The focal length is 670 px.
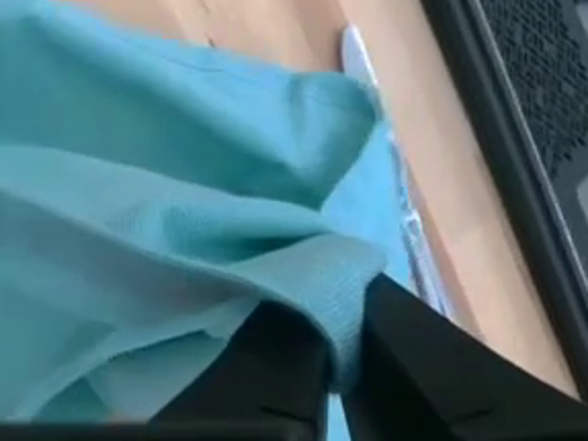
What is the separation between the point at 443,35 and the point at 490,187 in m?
0.094

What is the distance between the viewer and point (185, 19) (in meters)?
0.295

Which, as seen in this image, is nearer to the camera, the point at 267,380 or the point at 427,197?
the point at 267,380

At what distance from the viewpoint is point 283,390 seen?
0.064m

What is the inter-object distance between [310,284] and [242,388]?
0.030 metres

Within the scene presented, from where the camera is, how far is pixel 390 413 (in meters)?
0.075

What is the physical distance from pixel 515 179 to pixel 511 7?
39.6 cm

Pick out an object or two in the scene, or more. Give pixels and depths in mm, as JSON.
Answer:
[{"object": "napkin", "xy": [312, 269], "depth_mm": 98}]

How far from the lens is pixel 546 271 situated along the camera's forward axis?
0.413 meters

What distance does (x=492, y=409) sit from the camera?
0.062 metres

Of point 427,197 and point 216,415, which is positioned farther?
point 427,197

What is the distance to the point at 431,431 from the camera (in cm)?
6.3

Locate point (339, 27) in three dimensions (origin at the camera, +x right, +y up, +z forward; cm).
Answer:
(2.3, 10.0, 33.9)

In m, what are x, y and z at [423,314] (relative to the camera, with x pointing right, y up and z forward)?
(0.016, -0.011, 0.083)

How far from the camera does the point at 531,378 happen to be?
0.068 m

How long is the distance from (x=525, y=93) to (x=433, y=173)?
1.342 ft

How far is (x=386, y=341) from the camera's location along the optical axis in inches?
3.00
